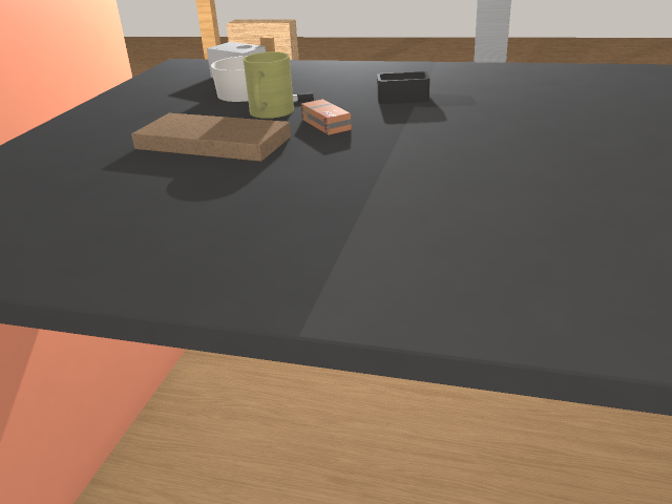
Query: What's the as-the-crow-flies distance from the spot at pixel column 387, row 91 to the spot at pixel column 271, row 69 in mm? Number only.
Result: 194
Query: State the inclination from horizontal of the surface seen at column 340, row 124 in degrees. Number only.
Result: 90
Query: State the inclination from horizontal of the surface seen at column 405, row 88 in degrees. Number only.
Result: 90
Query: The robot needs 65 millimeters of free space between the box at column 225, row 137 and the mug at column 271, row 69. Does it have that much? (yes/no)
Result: no
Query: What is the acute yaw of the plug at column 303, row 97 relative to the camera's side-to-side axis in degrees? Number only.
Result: 8
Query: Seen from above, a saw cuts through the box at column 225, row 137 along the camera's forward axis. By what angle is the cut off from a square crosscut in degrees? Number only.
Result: 21
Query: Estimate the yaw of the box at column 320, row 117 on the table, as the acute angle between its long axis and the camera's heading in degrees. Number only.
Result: 27
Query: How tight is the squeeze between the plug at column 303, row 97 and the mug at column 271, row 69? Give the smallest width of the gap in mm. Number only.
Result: 10
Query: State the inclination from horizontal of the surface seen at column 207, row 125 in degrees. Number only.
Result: 0
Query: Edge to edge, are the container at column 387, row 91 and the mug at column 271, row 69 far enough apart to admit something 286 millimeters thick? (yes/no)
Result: no
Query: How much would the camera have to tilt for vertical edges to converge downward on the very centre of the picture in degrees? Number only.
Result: 60
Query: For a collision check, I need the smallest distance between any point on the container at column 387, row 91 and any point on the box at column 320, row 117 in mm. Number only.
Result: 102
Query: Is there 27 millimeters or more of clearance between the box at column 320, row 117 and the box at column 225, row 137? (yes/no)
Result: yes
